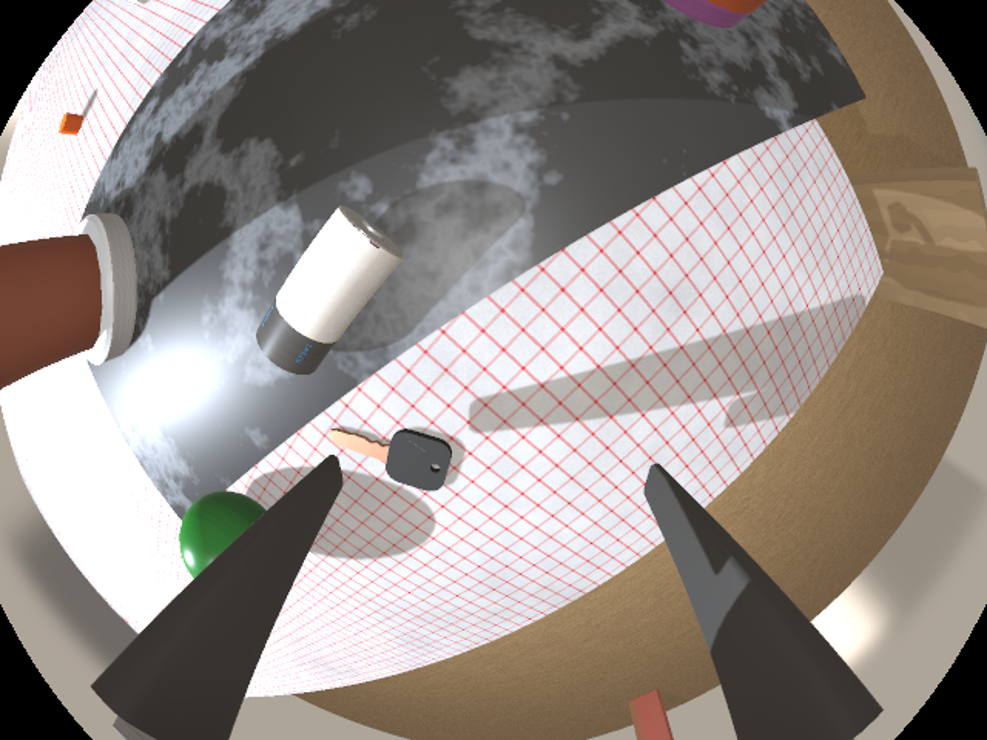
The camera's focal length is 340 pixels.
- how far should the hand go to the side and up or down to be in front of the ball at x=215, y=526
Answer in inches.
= 4.7 to the left / 1.2 down
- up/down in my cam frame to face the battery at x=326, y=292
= up
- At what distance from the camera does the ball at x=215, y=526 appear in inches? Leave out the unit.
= 3.9
